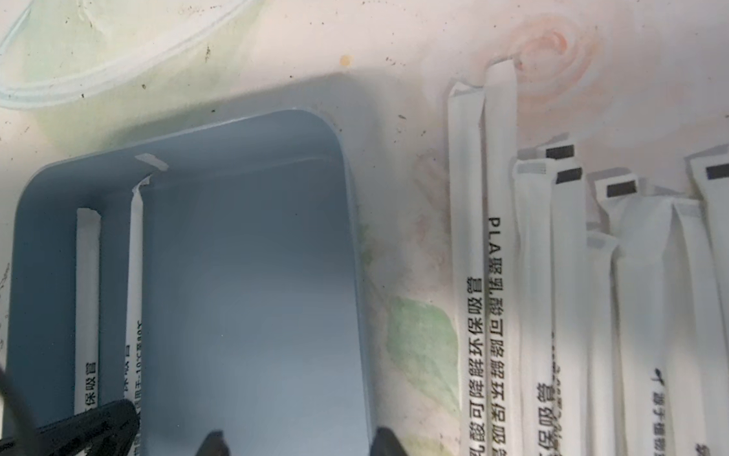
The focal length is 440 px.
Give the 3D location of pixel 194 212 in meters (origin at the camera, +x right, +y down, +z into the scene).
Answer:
(-0.094, -0.008, 0.227)

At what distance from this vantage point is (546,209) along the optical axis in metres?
0.19

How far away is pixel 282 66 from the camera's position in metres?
0.23

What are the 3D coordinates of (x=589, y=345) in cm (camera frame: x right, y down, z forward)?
(8.0, 3.9, 18.3)

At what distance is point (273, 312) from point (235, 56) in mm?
137

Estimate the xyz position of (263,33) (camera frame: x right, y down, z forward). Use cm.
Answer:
(-5.8, -10.4, 23.6)

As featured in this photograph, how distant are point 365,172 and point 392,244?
0.115 ft

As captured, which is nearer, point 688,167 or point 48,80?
point 688,167

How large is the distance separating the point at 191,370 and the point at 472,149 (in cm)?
17.0

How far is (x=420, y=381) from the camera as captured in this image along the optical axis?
200mm

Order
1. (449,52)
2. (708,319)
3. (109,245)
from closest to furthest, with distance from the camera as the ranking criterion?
(708,319) → (449,52) → (109,245)

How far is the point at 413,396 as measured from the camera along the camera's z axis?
0.20 meters

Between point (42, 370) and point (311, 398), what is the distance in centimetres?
14.9

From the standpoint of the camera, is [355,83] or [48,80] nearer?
[355,83]

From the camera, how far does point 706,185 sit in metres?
0.19

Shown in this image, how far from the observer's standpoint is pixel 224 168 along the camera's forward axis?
222mm

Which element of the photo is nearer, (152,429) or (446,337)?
(446,337)

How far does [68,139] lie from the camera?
0.26 metres

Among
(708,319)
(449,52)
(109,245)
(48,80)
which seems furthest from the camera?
(48,80)

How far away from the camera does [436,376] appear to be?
0.653 feet

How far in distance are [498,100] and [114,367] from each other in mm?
234

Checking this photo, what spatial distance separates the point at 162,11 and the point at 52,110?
10.4 centimetres

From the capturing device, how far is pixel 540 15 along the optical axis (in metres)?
0.21
